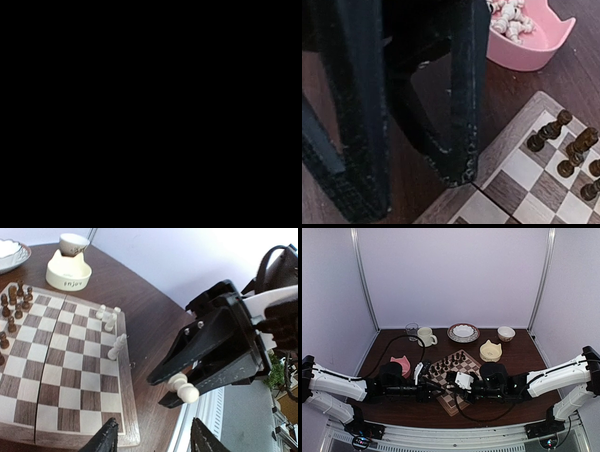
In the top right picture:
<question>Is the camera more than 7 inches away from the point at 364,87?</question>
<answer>no</answer>
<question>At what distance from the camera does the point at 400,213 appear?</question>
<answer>about 24.8 centimeters</answer>
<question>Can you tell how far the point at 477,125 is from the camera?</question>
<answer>about 12.0 centimeters</answer>
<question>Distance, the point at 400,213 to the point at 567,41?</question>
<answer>about 35.7 centimeters</answer>
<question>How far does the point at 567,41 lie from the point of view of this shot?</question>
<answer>about 45.9 centimeters</answer>
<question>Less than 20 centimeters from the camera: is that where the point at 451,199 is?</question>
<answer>no</answer>
